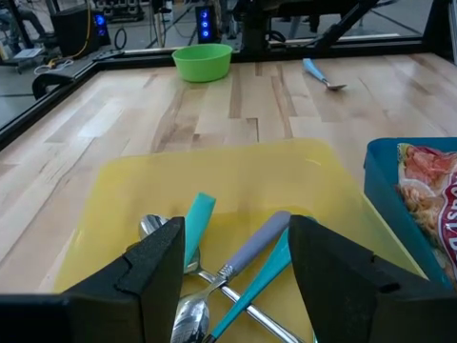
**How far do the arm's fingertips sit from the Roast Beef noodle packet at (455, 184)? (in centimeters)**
approximately 15 centimeters

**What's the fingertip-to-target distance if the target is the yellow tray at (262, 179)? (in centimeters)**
approximately 16 centimeters

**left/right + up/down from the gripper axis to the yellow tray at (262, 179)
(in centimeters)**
3 centimeters right, then 4 centimeters down

